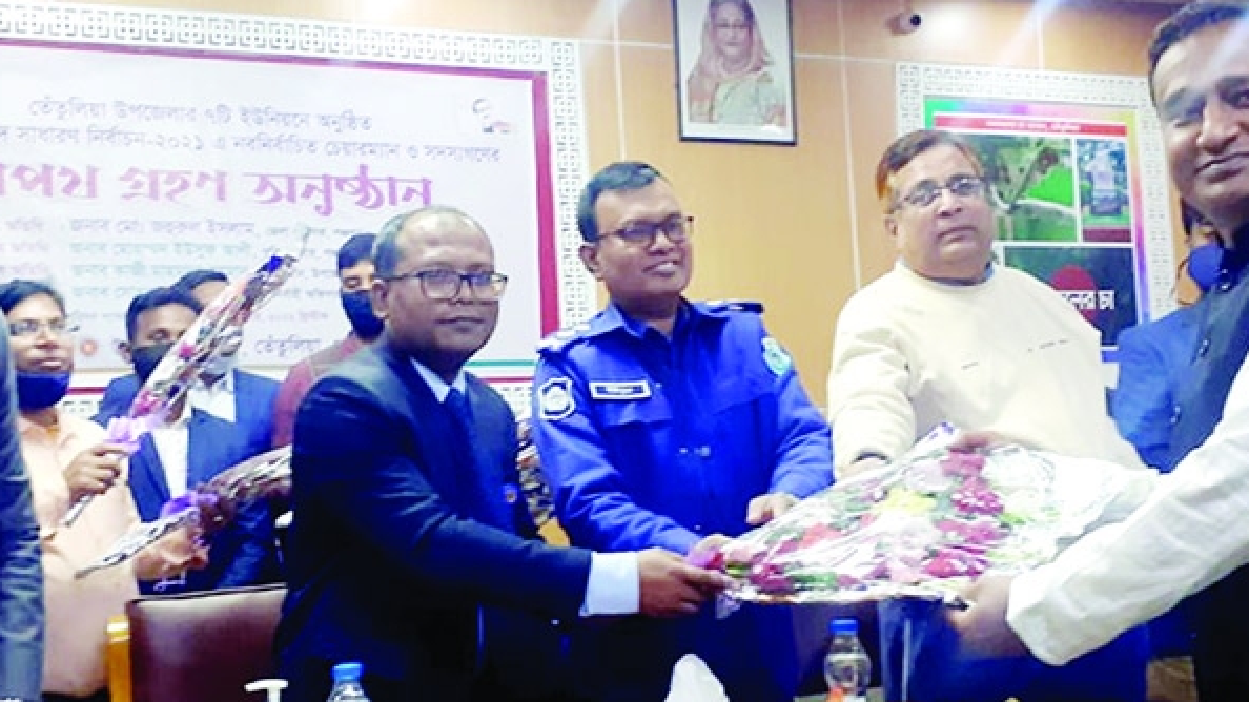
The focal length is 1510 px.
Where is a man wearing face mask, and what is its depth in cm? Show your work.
Position in the image: (202, 444)
Endpoints: (162, 288), (238, 585)
Size in pixels = √((238 - 162)² + (585 - 288)²) = 307 px
Actual size ≈ 46.5 cm
Depth = focal length × actual size / size in pixels = 1510 × 46.5 / 307 = 228.7 cm
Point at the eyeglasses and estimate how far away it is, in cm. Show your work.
Position in the image: (455, 284)
Endpoints: (385, 278), (505, 288)
Size in pixels = √((505 - 385)² + (288 - 278)²) = 120 px
Actual size ≈ 14.7 cm
Depth = focal length × actual size / size in pixels = 1510 × 14.7 / 120 = 185.0 cm
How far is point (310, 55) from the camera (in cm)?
250.0
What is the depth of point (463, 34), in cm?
257.7
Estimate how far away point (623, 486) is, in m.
1.91
